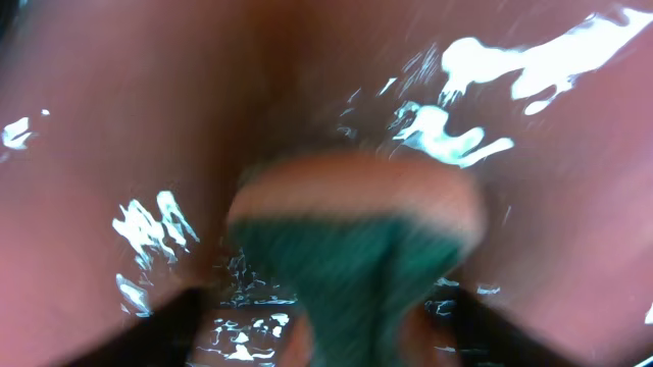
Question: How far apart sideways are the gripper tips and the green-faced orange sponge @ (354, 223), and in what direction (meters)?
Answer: 0.007 right

